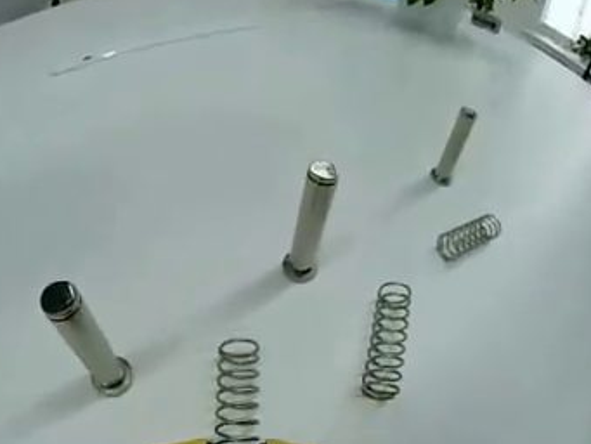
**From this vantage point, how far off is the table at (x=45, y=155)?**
21.4 centimeters

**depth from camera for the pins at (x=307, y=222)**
14.6 centimeters

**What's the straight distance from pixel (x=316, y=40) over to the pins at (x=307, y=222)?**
39.5 centimeters

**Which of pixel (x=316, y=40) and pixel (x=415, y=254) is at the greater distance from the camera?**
pixel (x=316, y=40)

